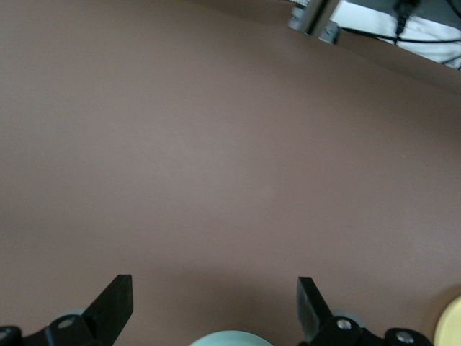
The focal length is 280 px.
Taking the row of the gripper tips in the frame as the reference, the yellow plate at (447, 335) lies below it.
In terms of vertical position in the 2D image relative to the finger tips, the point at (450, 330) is further down.
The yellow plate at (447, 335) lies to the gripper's right.
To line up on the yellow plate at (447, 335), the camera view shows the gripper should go down.
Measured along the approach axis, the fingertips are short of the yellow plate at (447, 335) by 0.213 meters.
